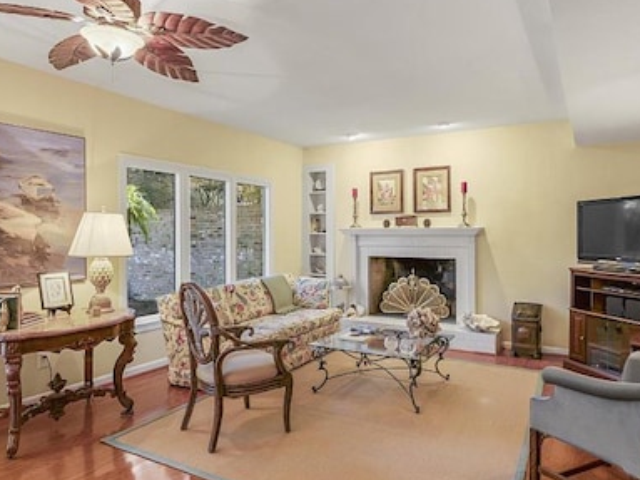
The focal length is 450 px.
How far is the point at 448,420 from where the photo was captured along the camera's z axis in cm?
320

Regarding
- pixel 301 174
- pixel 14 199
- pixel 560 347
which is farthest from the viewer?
pixel 301 174

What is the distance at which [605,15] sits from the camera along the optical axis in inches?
79.8

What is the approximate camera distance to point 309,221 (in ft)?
21.7

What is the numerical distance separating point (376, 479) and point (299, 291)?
2923 millimetres

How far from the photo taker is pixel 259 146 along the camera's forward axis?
230 inches

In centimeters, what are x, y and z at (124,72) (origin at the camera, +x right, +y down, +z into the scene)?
(-158, -136, 362)

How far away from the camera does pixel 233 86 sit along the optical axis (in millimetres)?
3850

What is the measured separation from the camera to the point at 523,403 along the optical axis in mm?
3505

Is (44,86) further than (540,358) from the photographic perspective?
No

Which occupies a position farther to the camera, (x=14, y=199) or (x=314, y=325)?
(x=314, y=325)

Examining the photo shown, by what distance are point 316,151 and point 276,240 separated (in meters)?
1.45

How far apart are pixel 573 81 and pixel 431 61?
96cm

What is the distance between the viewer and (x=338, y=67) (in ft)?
11.1

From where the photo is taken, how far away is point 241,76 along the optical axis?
3601mm

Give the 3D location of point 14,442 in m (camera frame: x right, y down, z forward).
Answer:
(-1.83, 1.21, 2.76)

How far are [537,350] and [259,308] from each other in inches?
118

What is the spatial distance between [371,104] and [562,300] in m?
3.04

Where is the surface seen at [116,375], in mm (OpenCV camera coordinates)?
(-1527, 1010, 3431)

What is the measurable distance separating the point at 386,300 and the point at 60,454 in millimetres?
4088

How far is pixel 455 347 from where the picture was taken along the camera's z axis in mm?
5230

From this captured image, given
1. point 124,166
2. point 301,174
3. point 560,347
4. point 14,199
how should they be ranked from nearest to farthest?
point 14,199
point 124,166
point 560,347
point 301,174
